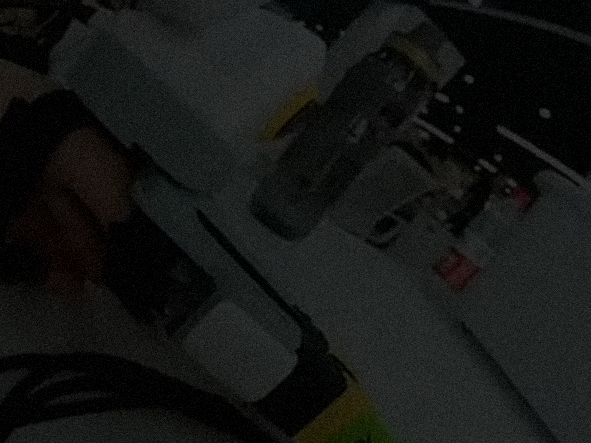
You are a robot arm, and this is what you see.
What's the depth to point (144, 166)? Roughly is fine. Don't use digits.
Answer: Twelve centimetres
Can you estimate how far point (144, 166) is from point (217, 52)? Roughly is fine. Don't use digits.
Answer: Four centimetres
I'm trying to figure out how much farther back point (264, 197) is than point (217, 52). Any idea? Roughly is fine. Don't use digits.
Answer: Twenty-nine centimetres
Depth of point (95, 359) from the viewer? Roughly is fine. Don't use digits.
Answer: Thirteen centimetres
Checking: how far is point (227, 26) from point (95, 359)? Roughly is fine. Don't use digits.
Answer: Twelve centimetres
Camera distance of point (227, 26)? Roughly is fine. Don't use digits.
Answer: Twelve centimetres
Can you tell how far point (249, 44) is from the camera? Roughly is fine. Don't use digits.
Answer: Twelve centimetres
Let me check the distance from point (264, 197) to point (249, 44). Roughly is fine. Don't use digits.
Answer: Twenty-nine centimetres
